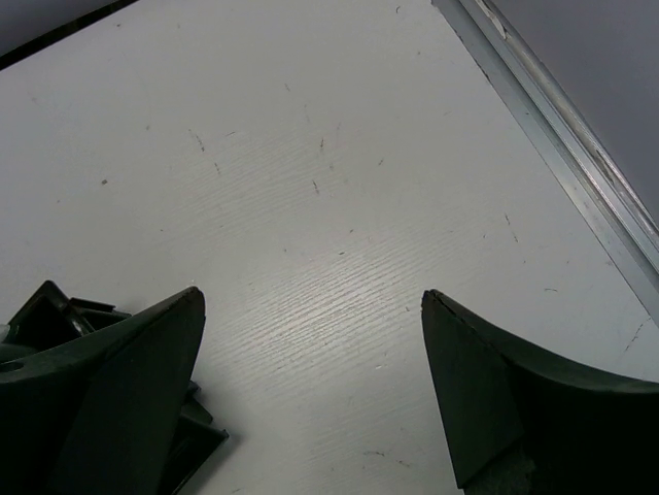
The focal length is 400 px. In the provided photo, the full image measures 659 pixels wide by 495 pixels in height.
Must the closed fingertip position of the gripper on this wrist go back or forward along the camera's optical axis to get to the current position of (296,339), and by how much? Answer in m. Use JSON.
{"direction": "forward", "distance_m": 0.192}

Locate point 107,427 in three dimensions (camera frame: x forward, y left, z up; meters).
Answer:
(0.084, 0.047, -0.037)

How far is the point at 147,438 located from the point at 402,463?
24.9 cm

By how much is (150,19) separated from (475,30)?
14.55 inches

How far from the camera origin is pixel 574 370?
0.08 metres

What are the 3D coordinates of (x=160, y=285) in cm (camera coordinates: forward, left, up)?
(37.8, 16.0, -3.0)

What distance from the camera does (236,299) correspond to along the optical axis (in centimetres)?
36.1

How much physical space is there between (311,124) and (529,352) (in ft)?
1.13

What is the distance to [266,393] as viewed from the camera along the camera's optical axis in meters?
0.33

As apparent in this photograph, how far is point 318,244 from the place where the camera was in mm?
361

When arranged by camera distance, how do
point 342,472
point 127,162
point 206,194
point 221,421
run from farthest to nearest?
point 127,162
point 206,194
point 221,421
point 342,472

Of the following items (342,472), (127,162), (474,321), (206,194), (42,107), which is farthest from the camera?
(42,107)

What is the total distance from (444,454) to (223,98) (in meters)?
0.39

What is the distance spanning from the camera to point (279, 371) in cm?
33.7

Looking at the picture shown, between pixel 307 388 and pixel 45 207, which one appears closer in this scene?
pixel 307 388

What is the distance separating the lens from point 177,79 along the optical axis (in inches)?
17.29

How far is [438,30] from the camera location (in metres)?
0.40

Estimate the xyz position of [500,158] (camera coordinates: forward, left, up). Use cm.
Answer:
(35.2, -15.0, 8.3)

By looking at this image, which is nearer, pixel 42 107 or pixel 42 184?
pixel 42 184

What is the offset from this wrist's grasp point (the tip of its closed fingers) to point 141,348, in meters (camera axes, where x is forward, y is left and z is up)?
(-0.051, 0.040, -0.007)

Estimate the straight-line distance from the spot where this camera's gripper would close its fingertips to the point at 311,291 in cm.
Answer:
20.2

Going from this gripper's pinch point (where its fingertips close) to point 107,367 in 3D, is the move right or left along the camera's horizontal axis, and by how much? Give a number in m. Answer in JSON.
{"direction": "left", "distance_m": 0.040}

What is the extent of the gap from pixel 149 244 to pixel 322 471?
259 mm

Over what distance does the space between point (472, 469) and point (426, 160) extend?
0.30m

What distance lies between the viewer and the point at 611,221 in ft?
1.10

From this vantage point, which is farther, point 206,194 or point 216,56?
point 216,56

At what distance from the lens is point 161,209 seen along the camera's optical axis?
0.40 metres
